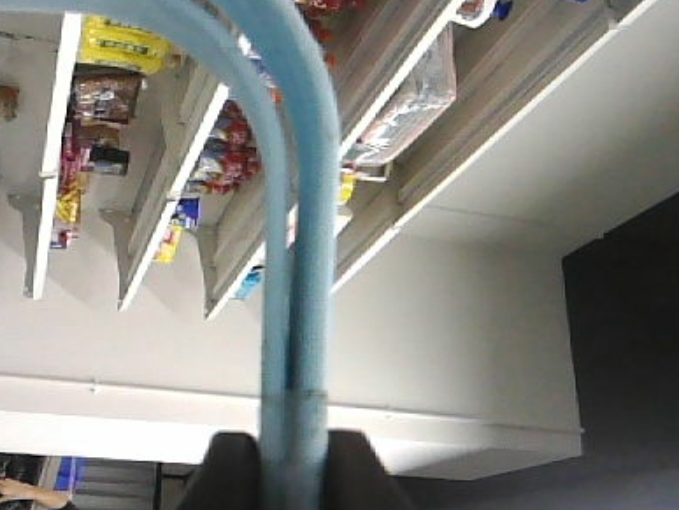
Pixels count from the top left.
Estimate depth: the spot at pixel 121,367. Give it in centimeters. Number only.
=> 284.9
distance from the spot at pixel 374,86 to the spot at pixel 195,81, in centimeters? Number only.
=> 46.6
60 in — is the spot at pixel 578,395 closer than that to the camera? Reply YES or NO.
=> NO
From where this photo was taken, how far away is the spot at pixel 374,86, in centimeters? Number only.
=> 169.9
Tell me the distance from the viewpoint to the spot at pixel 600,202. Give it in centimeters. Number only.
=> 317.0
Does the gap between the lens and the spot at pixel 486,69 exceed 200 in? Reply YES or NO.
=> NO
